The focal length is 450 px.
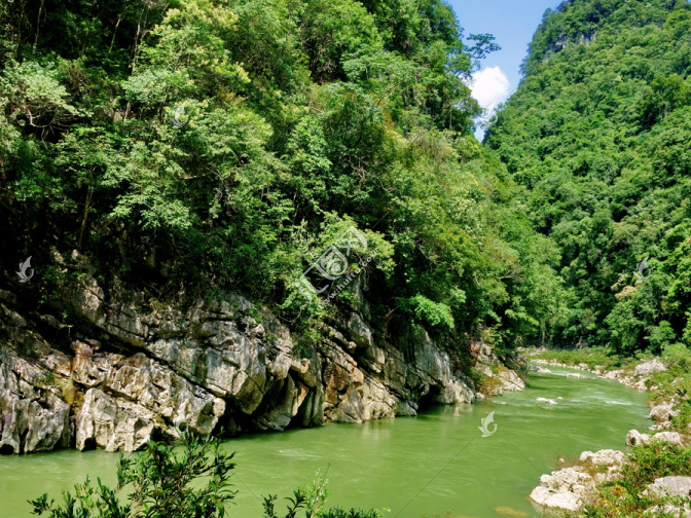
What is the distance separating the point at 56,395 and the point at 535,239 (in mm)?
36956

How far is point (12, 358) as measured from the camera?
832 centimetres

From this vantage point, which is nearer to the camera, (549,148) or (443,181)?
(443,181)

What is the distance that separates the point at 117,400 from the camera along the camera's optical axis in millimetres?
9193

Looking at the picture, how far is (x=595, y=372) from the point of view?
3866 cm

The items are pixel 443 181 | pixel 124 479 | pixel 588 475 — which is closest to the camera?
pixel 124 479

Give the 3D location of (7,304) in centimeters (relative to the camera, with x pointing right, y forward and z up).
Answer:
(-663, 874, -90)

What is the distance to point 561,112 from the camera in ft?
242

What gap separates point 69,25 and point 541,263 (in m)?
36.1

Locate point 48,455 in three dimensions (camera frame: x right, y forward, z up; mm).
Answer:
(-5396, 8061, -3581)

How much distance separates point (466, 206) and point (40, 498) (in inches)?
740

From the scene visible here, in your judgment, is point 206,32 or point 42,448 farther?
point 206,32

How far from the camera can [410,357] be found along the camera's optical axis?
17.1 m

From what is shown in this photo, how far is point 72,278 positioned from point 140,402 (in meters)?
3.03

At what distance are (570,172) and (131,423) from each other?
213ft

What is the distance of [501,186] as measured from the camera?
112 feet

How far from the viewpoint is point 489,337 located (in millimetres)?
24809

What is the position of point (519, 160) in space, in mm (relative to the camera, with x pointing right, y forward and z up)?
(25712, 68124, 14484)

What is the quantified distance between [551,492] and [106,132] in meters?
11.7

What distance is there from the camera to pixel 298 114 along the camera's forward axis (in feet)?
47.9

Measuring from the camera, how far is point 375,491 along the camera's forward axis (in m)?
8.55

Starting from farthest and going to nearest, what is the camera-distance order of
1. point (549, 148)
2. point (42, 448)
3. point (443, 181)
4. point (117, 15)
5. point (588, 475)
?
1. point (549, 148)
2. point (443, 181)
3. point (117, 15)
4. point (588, 475)
5. point (42, 448)
